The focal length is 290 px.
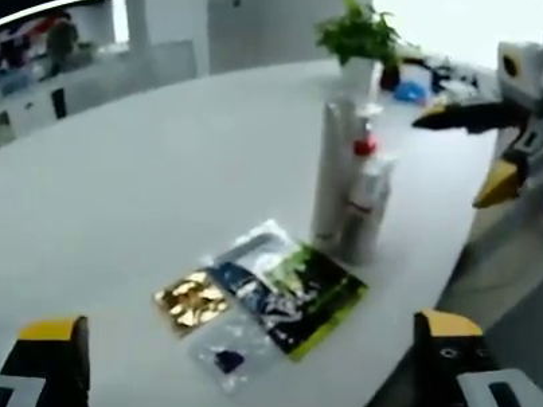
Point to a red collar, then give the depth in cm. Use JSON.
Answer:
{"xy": [364, 147], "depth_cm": 28.6}

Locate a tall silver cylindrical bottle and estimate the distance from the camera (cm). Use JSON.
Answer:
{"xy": [338, 172], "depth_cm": 26.5}

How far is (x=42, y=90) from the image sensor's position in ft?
4.878

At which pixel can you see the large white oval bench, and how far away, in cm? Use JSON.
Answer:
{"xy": [120, 188], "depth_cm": 44.2}

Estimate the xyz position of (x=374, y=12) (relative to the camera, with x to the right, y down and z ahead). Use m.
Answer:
(0.441, -0.760, 0.915)

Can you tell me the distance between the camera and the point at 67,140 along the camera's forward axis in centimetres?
63.5

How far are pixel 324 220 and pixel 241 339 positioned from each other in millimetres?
147

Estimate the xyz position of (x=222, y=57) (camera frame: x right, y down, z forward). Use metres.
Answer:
(-0.545, -1.729, 3.020)

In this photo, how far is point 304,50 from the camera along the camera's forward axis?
249.9 cm

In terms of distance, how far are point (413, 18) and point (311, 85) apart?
1502 mm

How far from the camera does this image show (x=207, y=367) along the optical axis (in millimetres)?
219

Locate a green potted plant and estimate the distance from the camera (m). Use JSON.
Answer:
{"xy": [359, 36], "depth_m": 0.895}

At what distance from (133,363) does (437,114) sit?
40.9cm

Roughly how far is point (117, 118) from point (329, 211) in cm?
75.1

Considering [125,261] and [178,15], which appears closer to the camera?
[125,261]

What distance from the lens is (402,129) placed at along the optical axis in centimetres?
68.5

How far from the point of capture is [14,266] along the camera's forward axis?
27.7 centimetres

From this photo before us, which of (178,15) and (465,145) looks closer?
(465,145)

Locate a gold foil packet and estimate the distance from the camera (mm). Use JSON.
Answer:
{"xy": [191, 300], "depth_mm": 277}

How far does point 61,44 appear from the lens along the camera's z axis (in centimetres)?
229.7

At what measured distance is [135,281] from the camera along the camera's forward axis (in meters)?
0.291

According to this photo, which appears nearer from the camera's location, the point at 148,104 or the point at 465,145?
the point at 465,145

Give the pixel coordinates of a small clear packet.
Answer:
(231,352)
